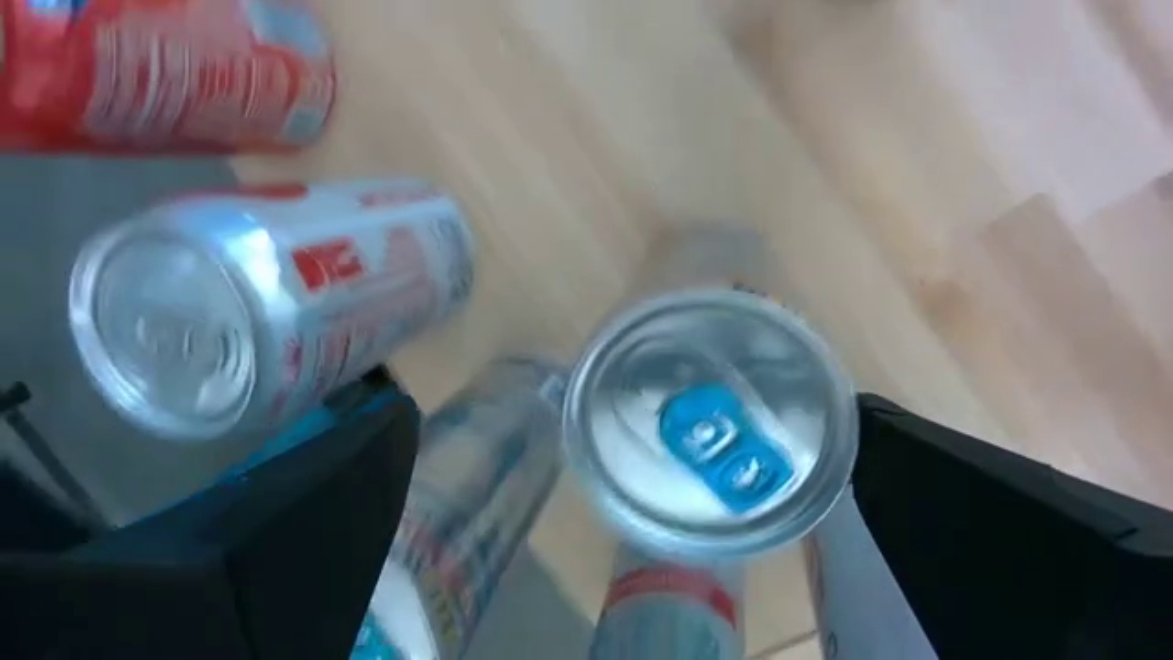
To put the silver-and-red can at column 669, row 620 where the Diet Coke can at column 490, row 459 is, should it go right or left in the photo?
left
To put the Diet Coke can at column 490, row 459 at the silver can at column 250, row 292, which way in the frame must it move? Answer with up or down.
up
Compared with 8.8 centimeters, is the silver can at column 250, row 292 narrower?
yes
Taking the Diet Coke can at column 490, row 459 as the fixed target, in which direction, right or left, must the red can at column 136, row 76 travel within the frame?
right
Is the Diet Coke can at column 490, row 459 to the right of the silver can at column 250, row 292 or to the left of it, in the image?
right
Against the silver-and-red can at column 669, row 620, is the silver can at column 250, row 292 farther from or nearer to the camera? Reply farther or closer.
closer
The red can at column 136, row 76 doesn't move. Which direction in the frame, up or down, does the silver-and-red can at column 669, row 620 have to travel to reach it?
up
